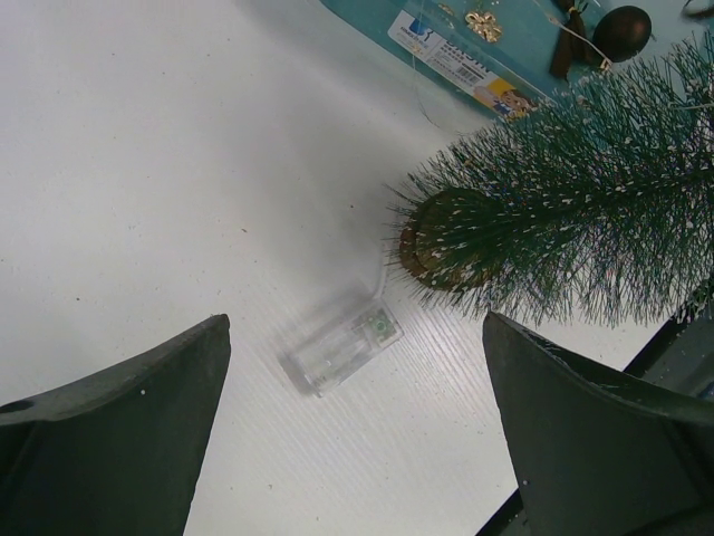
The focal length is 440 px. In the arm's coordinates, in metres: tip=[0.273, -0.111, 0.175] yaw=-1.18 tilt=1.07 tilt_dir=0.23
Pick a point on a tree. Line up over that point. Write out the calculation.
Tree: pixel (571, 207)
Where the gripper would land: (292, 333)
Offset right in the image ≈ 0.109 m
Offset up in the image ≈ 0.055 m
Image right, in the arm's axes = (cos(yaw), sin(yaw)) = (cos(-1.18), sin(-1.18)) = (0.381, -0.925)
Image up, in the arm's axes = (-sin(yaw), cos(yaw)) = (0.925, 0.381)
Move = offset right * image right + offset up * image up = 0.109 * (0.381, -0.925) + 0.055 * (0.925, 0.381) = (0.092, -0.080) m
Target = tip + move = (0.273, -0.111) + (0.092, -0.080) = (0.365, -0.191) m
Distance to move = sqrt(0.092^2 + (-0.080)^2) = 0.122 m
Lined up before moving (within 0.02 m)? 0.122 >= 0.02, so no
